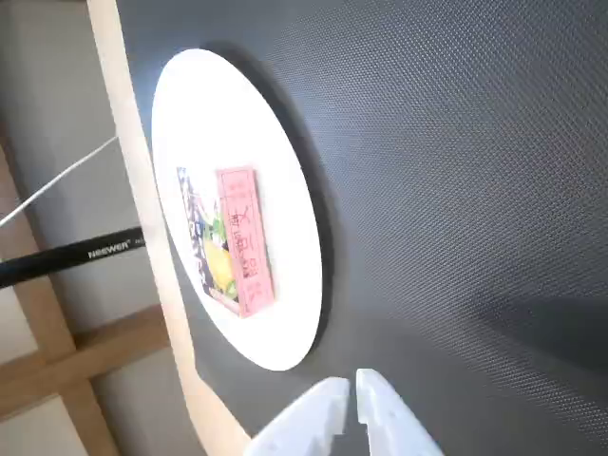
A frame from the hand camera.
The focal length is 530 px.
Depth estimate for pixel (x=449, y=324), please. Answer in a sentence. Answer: The photo places pixel (x=449, y=324) at a depth of 154 millimeters.
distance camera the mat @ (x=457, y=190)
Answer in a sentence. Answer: The range from the camera to the mat @ (x=457, y=190) is 135 millimeters.
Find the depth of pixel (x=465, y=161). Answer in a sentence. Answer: In camera coordinates, pixel (x=465, y=161) has a depth of 131 millimeters.
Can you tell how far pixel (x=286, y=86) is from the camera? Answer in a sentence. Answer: Pixel (x=286, y=86) sits 169 millimeters from the camera.
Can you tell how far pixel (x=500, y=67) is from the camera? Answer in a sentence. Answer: From the lens, pixel (x=500, y=67) is about 113 millimeters away.
